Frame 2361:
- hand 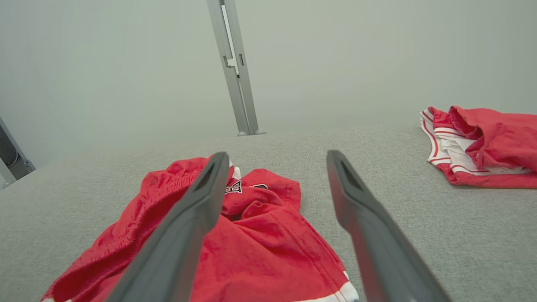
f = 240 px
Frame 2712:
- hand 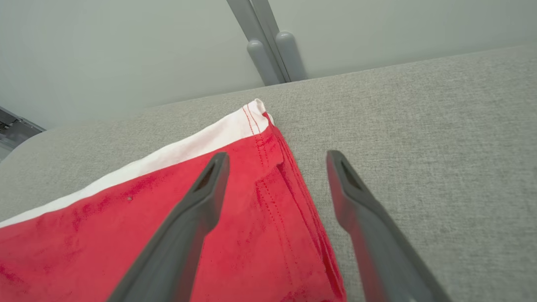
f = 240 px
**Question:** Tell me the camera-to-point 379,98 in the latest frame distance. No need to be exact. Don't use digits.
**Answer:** Twenty-one centimetres

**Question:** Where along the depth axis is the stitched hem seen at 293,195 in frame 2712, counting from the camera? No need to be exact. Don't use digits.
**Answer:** Eighteen centimetres

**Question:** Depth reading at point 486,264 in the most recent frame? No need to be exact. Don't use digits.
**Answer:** Twelve centimetres

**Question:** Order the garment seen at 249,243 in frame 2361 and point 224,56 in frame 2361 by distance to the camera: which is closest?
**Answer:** The garment seen at 249,243 in frame 2361

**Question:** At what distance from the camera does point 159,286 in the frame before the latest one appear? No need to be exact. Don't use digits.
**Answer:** Six centimetres

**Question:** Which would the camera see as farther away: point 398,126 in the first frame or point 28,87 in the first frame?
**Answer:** Point 28,87 in the first frame

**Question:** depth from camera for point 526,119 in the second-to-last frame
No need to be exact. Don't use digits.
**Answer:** Thirty-one centimetres

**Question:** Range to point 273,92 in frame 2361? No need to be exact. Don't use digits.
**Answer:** Seventy-nine centimetres

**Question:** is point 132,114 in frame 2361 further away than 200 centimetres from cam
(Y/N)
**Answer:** N

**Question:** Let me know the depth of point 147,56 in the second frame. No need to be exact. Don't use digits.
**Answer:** Fifty-eight centimetres

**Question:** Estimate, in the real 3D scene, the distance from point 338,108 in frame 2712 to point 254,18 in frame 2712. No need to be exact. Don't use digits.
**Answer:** Thirty-five centimetres

